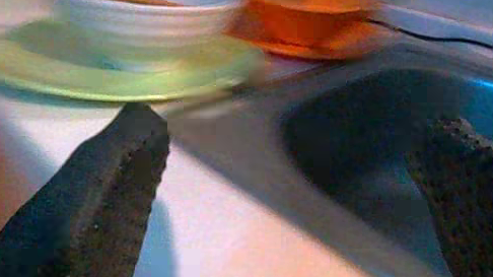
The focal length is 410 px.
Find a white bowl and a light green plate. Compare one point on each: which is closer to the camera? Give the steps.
White bowl: pixel (137, 37), depth ≈ 30.0 cm
Light green plate: pixel (40, 57), depth ≈ 33.8 cm
Depths: 30.0 < 33.8
Closer to the camera: white bowl
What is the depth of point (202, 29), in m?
0.315
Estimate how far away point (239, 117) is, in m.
0.305
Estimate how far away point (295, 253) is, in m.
0.188
